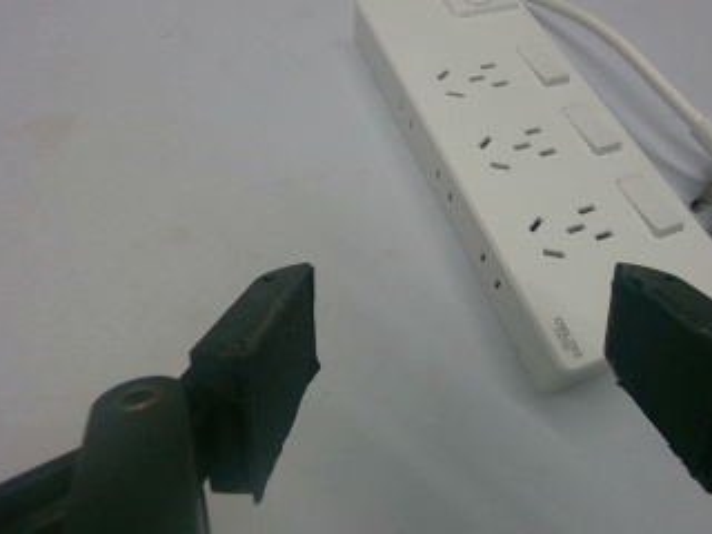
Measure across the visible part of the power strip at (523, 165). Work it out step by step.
Real size ~ 8.8 cm
Endpoints: (444, 207), (613, 118)
Size in pixels = sqrt((613 - 444)**2 + (207 - 118)**2) = 191 px
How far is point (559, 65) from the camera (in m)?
0.233
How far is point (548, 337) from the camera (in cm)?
16.4
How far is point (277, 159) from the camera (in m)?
0.220
